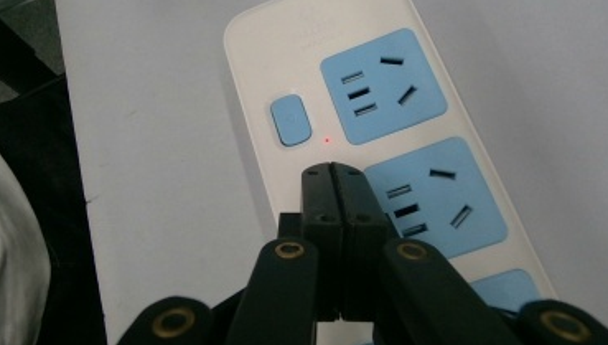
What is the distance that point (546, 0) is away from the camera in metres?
0.147

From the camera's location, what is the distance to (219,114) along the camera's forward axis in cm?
16.2

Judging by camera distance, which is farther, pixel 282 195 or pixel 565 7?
pixel 565 7

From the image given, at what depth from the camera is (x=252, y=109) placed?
0.128 metres

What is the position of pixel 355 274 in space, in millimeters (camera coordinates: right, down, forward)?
(10, 21, 74)

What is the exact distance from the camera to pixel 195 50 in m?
0.171

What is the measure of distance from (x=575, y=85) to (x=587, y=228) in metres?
0.054

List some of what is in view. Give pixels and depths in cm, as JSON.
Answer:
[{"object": "strip", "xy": [371, 122], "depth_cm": 11.9}, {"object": "tiny red light", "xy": [327, 141], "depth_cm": 12.0}]

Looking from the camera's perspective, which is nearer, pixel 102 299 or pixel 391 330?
pixel 391 330

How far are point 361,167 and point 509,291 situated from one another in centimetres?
5.4

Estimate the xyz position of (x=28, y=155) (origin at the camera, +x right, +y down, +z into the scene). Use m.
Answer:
(-0.230, -0.014, 0.288)

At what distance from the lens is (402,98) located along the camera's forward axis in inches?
4.68

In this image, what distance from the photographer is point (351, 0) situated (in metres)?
0.130

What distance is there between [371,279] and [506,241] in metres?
0.053

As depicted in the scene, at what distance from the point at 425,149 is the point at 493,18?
7.8 cm

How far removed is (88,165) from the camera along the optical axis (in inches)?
6.61

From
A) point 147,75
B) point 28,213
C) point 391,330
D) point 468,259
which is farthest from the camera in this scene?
point 28,213

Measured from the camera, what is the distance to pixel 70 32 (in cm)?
18.7
